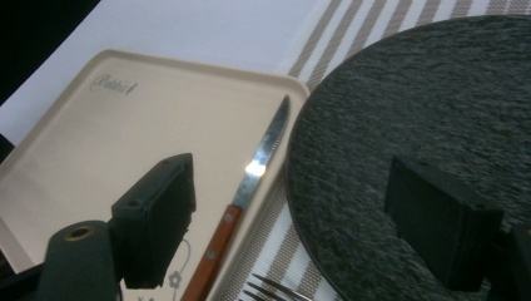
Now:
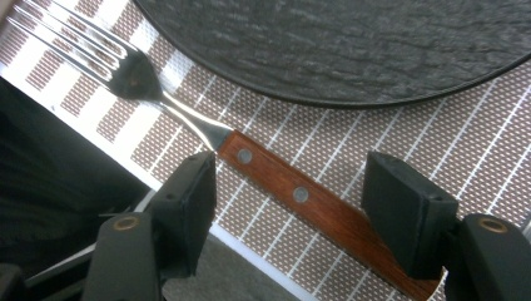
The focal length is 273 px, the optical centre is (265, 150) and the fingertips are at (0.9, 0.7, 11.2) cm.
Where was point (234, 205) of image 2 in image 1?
out of view
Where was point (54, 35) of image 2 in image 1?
[252, 298]
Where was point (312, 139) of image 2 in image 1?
out of view
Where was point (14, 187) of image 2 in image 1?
out of view
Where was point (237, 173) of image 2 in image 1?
out of view
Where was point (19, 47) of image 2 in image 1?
out of view
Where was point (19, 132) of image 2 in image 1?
out of view
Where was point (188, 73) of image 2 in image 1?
out of view
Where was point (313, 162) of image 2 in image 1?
out of view
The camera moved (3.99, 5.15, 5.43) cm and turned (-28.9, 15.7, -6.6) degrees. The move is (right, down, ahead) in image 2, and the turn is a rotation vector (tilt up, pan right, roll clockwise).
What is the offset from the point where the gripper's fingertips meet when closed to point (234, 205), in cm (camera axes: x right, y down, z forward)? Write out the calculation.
In image 1: out of view, so can't triangulate
Depth ≈ 11.9 cm
Right of the camera = (x - centre x) · depth / focal length = (234 - 265) · 11.9 / 273 = -1.4 cm
Down from the camera = (y - centre y) · depth / focal length = (205 - 150) · 11.9 / 273 = 2.4 cm
From the fingertips = (right, down, depth) - fingertips = (-1.4, 2.4, 11.9) - (0.9, 0.7, 11.2) = (-2.3, 1.7, 0.7) cm
Is that point where the fingertips would close? no
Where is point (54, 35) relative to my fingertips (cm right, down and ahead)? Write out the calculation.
In image 1: (252, 298)
Lens distortion: small
Corrected for the turn = (252, 298) rotated by (28.9, -15.7, 6.6) degrees = (171, 144)
Disparity in x = 171 - 54 = 117 px
Pixels from centre = 171 - 265 = -94 px
Depth = (focal length · move right - pixels from centre · move ahead) / disparity = (273 · 3.99 - (-94) · 5.43) / 117 = (1089.27 - (-510.42)) / 117 = 1599.69 / 117 = 13.7 cm
Right of the camera = (x - centre x) · depth / focal length = (54 - 265) · 13.7 / 273 = -10.6 cm
Down from the camera = (y - centre y) · depth / focal length = (35 - 150) · 13.7 / 273 = -5.8 cm
From the fingertips = (right, down, depth) - fingertips = (-10.6, -5.8, 13.7) - (0.9, 0.7, 11.2) = (-11.5, -6.5, 2.5) cm
Is that point where the fingertips would close? no
